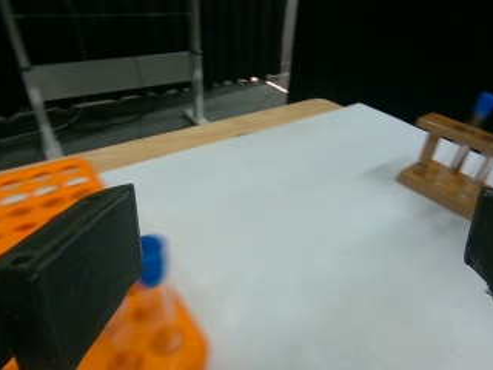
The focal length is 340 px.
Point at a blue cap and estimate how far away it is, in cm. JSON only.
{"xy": [154, 261], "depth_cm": 13.9}
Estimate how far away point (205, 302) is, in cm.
25.4
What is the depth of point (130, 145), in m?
0.479
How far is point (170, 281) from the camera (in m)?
0.268
